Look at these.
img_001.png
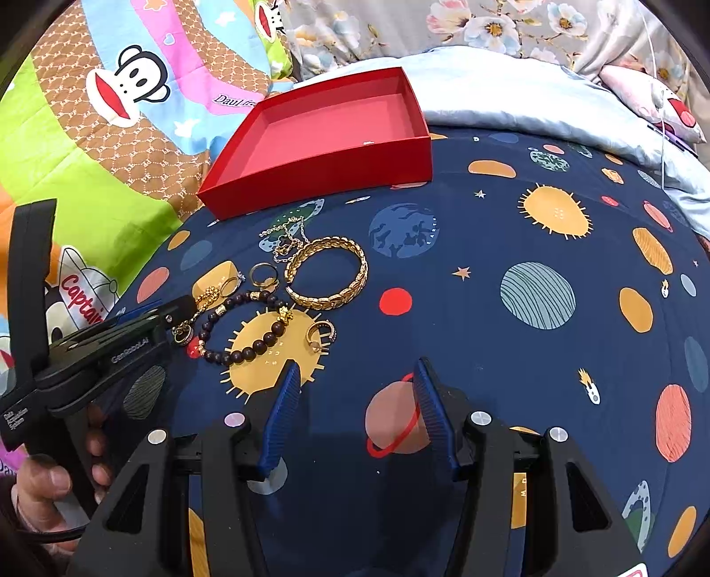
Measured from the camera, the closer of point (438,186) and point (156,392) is point (156,392).
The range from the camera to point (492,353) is 12.5 cm.
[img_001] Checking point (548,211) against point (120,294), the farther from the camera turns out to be point (120,294).
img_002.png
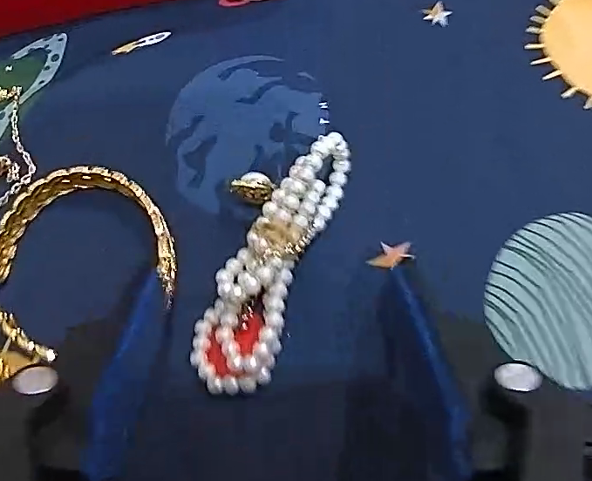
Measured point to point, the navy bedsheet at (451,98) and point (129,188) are 10.0 cm apart.
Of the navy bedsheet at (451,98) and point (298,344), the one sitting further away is the navy bedsheet at (451,98).
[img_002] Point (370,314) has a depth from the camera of 13.3 cm.
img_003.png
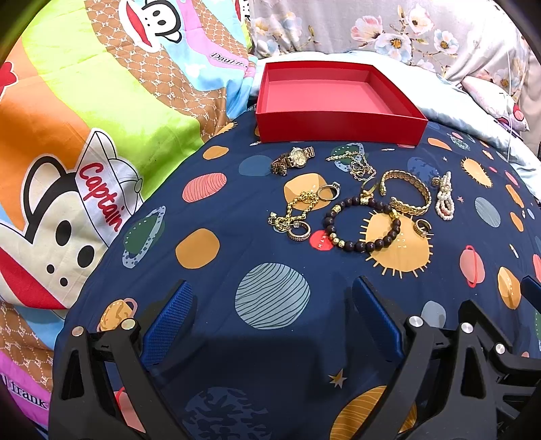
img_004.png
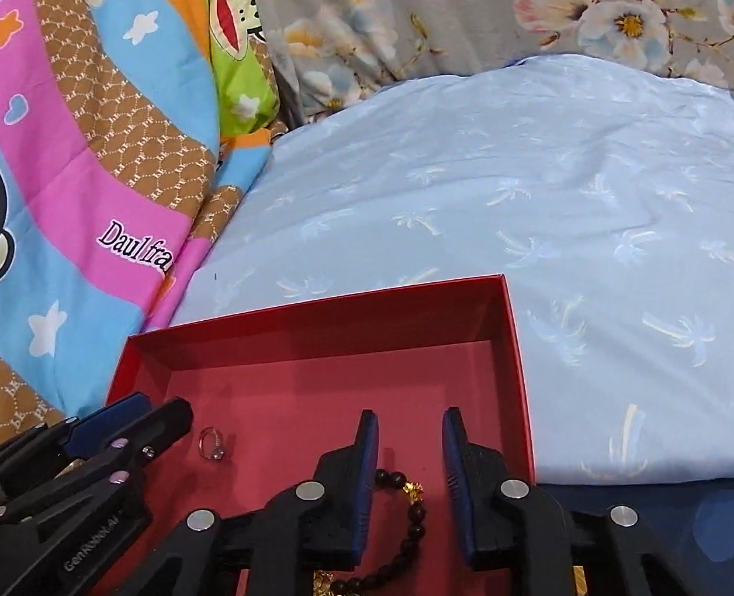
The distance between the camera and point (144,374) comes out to 22.0 cm.
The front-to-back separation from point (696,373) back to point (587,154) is 20.6 cm.
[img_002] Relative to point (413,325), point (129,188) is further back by 4.6 cm.
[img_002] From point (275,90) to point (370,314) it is 7.4 cm.
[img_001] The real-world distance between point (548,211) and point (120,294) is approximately 47.2 cm.
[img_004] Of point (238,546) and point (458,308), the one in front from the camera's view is point (238,546).
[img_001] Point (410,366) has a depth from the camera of 13.3 cm.
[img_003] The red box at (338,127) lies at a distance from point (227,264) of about 21.2 cm.
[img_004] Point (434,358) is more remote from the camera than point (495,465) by 9.8 cm.
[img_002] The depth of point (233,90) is 16.2 cm.
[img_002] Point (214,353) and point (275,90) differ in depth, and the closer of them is point (214,353).
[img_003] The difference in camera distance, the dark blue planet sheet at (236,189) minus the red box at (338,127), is -3.6 cm.
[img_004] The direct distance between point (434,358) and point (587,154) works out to 32.7 cm.
